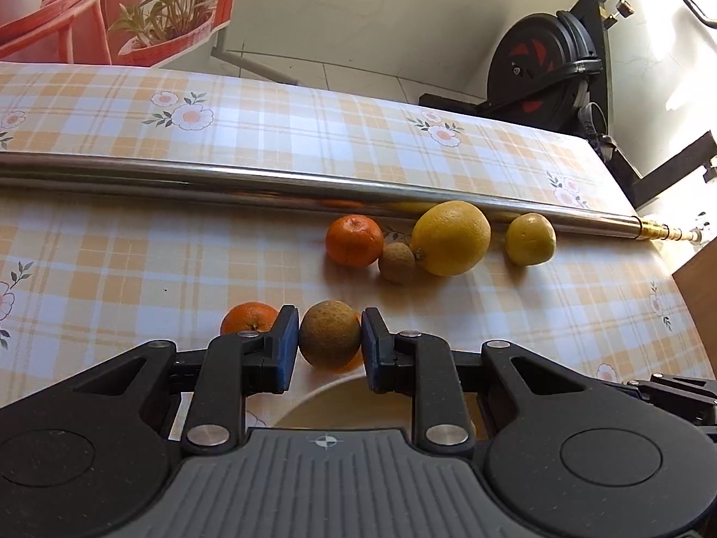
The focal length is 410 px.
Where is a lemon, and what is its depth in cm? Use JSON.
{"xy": [450, 238], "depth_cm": 27.6}
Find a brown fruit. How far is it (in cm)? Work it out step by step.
Pixel: (330, 334)
Edge pixels: (329, 300), (329, 370)
Apparent size = 370 - 300 = 70 px
Actual size ≈ 2.5 cm
Distance from the camera = focal length · actual size / apparent size = 410 · 2.5 / 70 = 14.6 cm
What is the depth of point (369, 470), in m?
0.052
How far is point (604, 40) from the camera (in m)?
0.856
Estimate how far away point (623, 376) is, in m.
0.286
